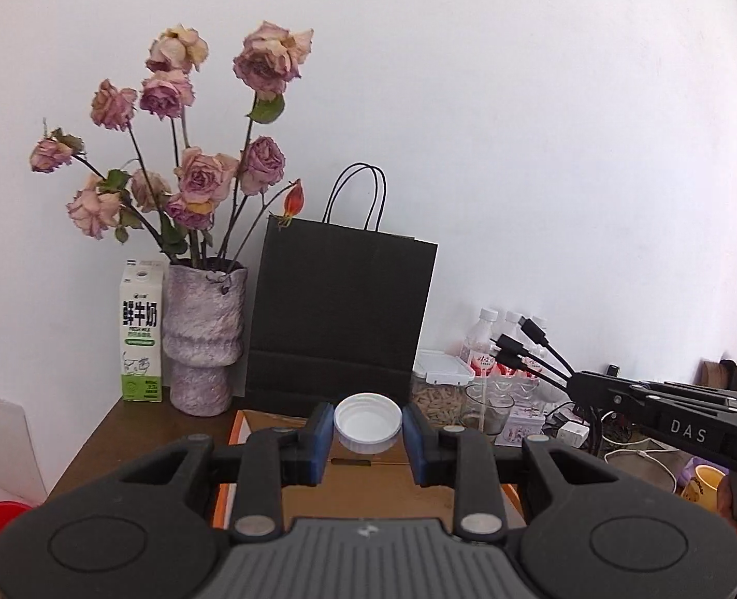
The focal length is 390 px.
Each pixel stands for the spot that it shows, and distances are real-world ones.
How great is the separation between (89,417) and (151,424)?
0.968 feet

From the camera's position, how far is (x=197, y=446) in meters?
0.085

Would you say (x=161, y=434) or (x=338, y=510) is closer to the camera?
(x=338, y=510)

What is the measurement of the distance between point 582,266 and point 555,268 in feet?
0.255

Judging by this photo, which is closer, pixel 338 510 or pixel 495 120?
pixel 338 510

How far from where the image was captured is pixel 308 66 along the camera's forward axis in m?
0.581

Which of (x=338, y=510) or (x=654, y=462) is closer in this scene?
(x=338, y=510)

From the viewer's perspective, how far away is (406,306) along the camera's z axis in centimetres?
57.3

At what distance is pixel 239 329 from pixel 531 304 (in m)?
0.559

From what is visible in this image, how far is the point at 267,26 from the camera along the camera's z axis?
30.5cm

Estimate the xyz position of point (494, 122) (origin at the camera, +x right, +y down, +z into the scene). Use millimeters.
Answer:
(239, -339, 654)

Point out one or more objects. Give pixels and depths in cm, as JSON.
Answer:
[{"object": "white cap", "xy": [367, 421], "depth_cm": 12.8}, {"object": "box", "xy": [357, 476], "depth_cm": 49.6}]

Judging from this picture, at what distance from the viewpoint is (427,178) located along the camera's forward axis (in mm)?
657

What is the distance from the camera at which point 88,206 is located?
361 millimetres

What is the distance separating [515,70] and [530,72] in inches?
1.42

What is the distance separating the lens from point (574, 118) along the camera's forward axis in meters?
0.676

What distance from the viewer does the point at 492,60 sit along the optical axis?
626 millimetres

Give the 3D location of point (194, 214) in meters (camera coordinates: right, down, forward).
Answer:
(-0.206, -0.102, 0.419)
